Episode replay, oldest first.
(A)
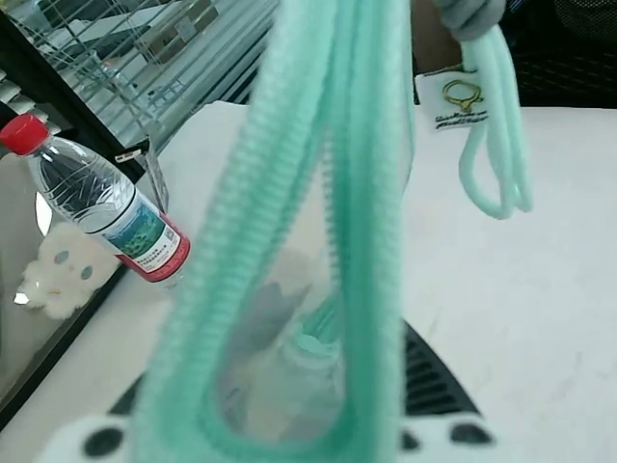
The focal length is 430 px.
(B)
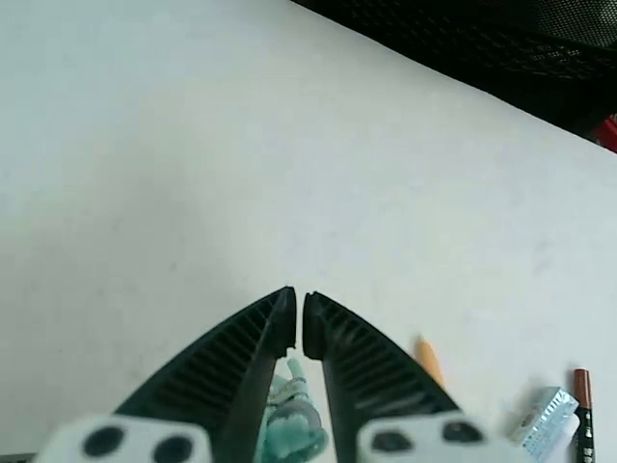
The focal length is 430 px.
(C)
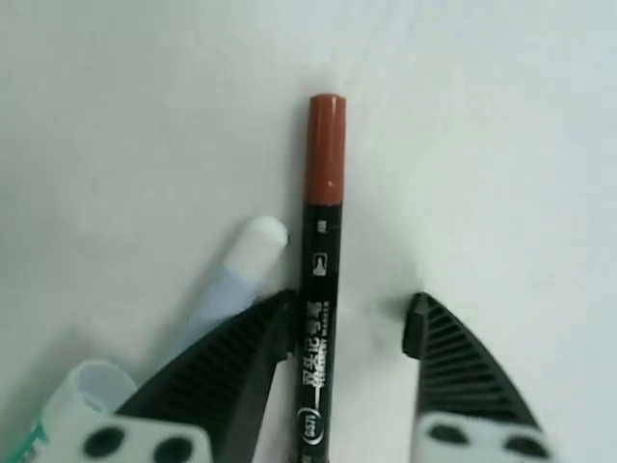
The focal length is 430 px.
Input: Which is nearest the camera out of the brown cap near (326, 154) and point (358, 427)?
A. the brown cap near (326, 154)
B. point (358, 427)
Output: A
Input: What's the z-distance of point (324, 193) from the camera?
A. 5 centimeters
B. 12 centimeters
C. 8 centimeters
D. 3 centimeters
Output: B
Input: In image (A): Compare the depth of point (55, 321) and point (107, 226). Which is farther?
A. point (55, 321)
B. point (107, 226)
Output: A
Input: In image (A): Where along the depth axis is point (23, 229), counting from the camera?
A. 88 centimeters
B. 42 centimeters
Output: B
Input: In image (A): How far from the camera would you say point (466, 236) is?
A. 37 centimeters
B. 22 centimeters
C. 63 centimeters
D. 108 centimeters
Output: A
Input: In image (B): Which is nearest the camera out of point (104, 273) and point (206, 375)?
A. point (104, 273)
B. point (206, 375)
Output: B
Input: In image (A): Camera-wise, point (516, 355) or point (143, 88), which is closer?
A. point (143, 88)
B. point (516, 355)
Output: B
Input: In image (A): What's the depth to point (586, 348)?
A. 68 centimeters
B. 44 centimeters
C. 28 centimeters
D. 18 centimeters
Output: C
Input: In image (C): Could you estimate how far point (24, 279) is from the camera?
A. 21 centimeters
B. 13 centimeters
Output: B
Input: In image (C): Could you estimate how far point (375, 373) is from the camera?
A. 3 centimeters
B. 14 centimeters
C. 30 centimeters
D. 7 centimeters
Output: B
